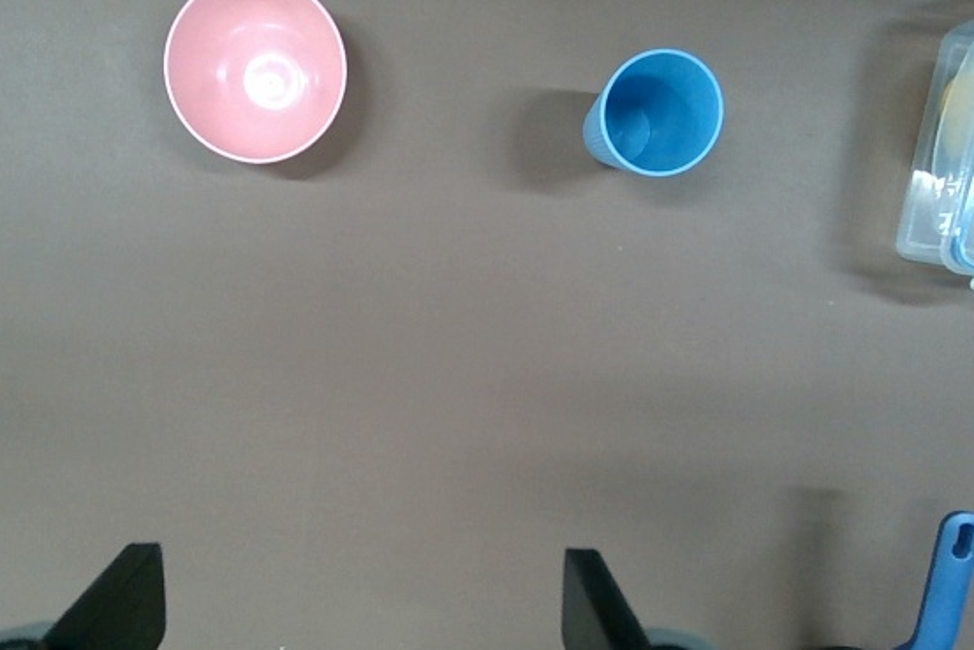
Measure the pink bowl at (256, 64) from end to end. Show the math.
Physical size ≈ 13.5 cm
Opposite edges: (188, 1), (321, 135)
Apparent size = √((321 - 188)² + (135 - 1)²) = 189 px
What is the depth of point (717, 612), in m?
0.620
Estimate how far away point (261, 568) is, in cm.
61.8
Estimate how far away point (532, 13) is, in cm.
54.4
